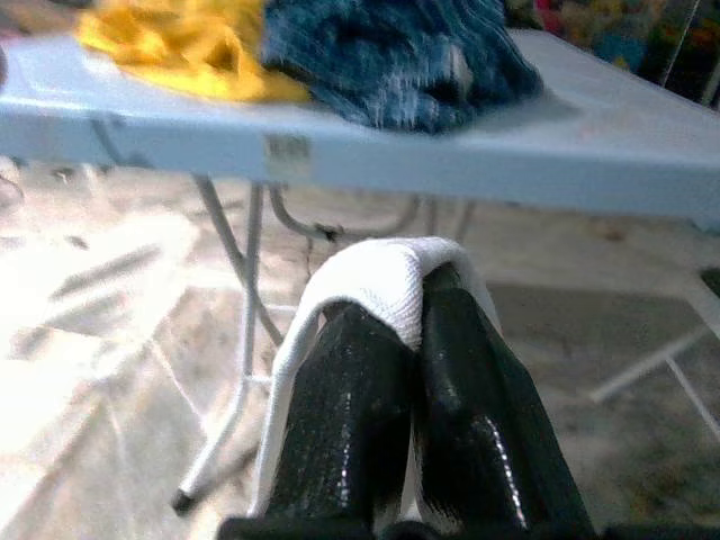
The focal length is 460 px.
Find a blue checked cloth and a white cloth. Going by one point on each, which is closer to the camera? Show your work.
Blue checked cloth: at (396, 64), depth ≈ 35.7 cm
White cloth: at (376, 275), depth ≈ 7.5 cm
Compare the depths: 7.5 < 35.7
Closer to the camera: white cloth
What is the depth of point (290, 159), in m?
0.339
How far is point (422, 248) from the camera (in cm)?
8.4
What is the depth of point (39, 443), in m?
0.948
